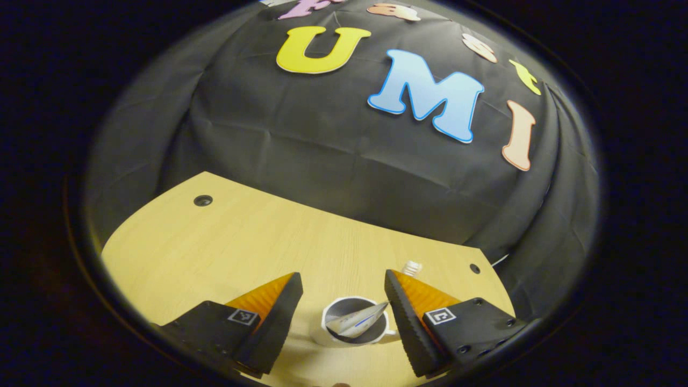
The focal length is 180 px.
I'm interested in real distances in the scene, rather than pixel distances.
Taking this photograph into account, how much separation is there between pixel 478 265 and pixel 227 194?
0.880 meters

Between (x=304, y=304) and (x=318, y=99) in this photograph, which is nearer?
(x=304, y=304)

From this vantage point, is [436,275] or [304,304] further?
[436,275]

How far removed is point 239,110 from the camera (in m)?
0.498

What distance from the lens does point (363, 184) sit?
1.861 feet

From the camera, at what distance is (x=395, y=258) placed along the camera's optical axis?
0.401 m

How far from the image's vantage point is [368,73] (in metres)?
0.462

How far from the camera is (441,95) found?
1.329 feet

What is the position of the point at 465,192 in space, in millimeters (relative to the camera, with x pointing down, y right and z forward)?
(-21, 411, 487)

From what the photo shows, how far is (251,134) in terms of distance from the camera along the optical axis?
548mm

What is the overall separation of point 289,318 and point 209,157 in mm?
791

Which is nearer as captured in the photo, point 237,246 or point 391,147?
point 237,246

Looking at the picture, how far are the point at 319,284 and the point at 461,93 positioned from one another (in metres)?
0.737

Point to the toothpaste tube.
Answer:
[358,321]

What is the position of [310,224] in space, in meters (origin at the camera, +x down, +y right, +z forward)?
(0.080, -0.090, 0.439)

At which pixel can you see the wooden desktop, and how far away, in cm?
(215,247), 25.6 cm

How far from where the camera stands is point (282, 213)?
447 mm

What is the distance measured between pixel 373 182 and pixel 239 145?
0.542 meters

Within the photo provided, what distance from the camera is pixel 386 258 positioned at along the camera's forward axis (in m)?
0.396
